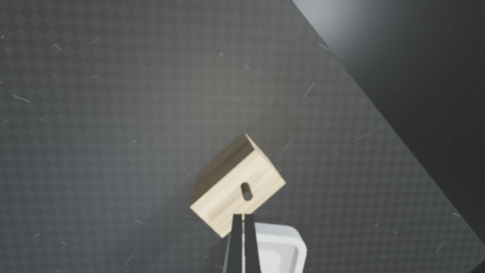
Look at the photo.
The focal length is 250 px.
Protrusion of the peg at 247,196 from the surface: 2 centimetres
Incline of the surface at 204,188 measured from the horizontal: 90°
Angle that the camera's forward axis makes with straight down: 13°
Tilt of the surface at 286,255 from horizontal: 0°
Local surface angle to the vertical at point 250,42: 90°
